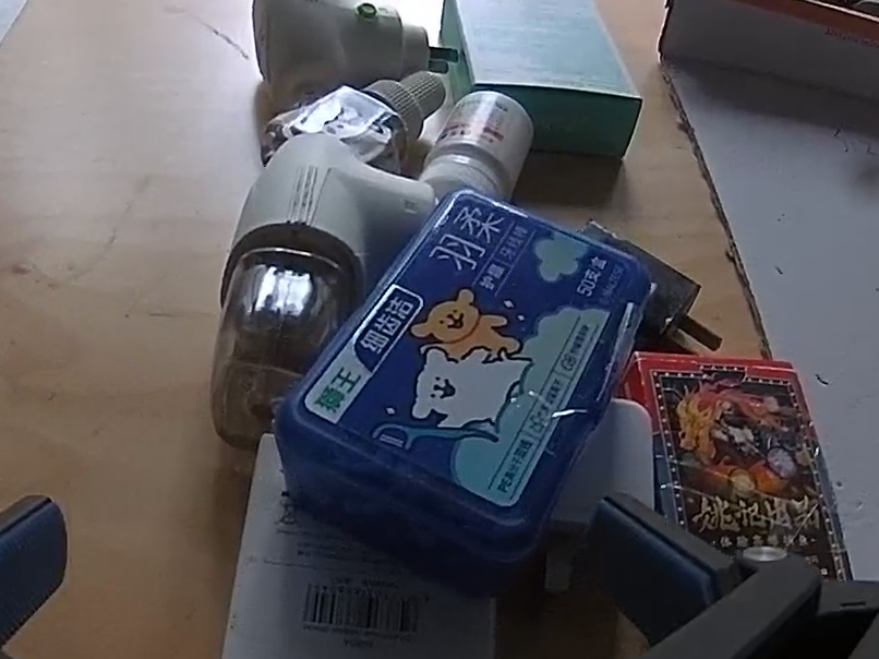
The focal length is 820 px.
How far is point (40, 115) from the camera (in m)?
0.324
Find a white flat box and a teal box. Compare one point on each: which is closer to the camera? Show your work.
White flat box: pixel (357, 643), depth ≈ 16.5 cm
Teal box: pixel (537, 59), depth ≈ 31.0 cm
Comparison: 16.5 < 31.0
Closer: white flat box
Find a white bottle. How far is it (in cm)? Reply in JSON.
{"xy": [477, 141], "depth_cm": 26.9}
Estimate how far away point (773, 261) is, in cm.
28.4
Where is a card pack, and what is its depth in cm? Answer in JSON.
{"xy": [738, 457], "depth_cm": 20.6}
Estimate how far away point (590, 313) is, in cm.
18.2
